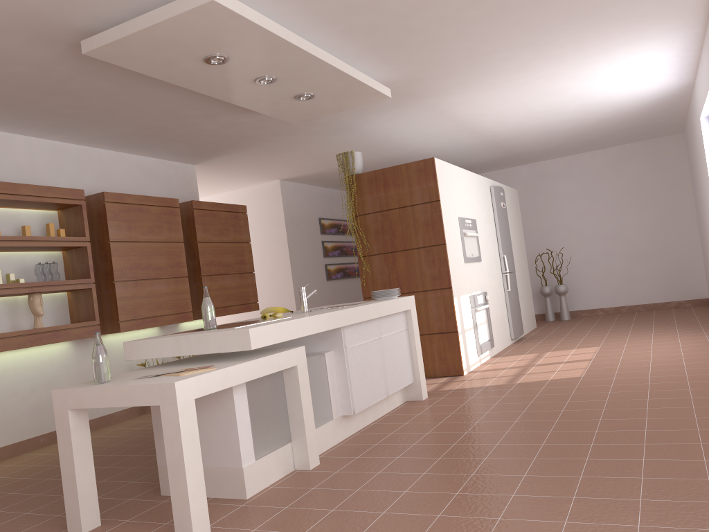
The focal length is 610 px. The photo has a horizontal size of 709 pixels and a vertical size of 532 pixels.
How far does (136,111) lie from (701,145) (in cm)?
562

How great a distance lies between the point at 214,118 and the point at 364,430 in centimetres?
291

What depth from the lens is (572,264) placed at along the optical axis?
9.56 meters

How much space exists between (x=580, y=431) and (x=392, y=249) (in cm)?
284

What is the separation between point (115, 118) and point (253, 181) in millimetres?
3395

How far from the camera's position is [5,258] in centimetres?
465

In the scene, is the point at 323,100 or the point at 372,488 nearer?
the point at 372,488

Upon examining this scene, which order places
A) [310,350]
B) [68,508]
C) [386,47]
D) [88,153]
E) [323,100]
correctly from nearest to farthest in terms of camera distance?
[68,508]
[310,350]
[386,47]
[323,100]
[88,153]

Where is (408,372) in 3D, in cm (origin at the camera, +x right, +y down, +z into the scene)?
(41, 80, 459)

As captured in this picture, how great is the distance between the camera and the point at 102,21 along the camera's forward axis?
3.26 meters

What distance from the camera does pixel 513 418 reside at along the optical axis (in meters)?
3.77

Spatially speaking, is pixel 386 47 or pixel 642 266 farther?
pixel 642 266

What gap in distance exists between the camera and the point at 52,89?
162 inches

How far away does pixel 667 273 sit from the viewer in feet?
29.5

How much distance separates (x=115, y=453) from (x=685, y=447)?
3515 millimetres

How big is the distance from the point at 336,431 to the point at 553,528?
1766 millimetres

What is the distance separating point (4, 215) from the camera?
469 centimetres

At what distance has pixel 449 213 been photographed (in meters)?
5.78

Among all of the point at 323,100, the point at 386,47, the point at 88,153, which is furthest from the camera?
the point at 88,153

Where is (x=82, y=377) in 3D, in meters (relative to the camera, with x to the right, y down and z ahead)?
(-2.30, 0.94, 5.20)

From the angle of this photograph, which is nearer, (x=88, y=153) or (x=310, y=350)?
(x=310, y=350)

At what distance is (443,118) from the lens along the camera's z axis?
20.4 ft

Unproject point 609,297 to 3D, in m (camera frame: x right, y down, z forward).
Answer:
(3.88, 0.48, 9.34)
